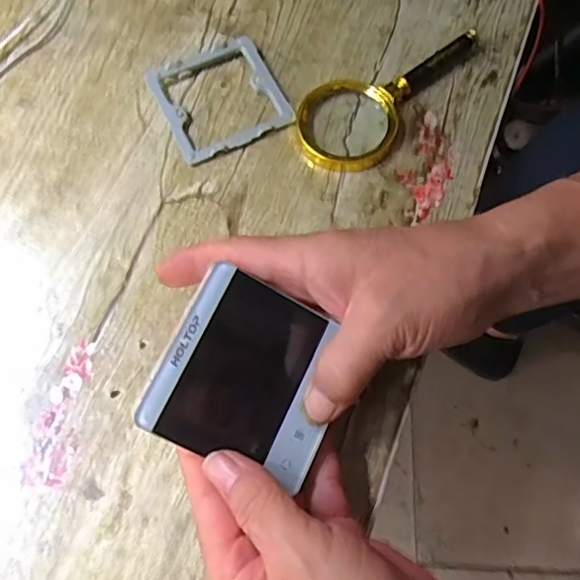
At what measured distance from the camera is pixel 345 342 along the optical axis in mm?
253

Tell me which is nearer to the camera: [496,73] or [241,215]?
[241,215]

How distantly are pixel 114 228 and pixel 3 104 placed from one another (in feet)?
0.45

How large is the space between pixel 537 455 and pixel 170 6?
700mm

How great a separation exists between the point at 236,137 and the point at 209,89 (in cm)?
4.8

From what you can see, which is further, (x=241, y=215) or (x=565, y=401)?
(x=565, y=401)

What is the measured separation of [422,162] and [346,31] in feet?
0.45

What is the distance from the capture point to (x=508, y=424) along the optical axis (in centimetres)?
79.5

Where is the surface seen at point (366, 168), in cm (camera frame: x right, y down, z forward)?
(5.2, -8.3, 39.4)

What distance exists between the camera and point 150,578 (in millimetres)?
302

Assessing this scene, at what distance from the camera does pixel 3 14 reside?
1.493ft

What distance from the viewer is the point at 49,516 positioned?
0.32 meters

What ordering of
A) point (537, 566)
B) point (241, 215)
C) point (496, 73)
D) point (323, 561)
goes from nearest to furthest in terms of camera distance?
point (323, 561)
point (241, 215)
point (496, 73)
point (537, 566)

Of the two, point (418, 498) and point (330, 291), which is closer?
point (330, 291)

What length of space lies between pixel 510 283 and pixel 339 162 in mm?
167

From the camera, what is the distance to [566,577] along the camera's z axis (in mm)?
741

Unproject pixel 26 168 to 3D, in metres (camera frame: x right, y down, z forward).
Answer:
(-0.181, -0.083, 0.398)

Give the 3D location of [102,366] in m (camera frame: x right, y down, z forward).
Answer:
(-0.112, 0.046, 0.345)

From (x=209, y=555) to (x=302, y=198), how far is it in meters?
0.23

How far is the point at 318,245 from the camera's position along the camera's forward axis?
26.9 cm

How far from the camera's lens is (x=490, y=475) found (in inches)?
30.03

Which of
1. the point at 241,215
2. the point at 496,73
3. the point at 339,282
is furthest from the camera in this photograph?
the point at 496,73

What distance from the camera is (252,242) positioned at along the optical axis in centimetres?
28.4
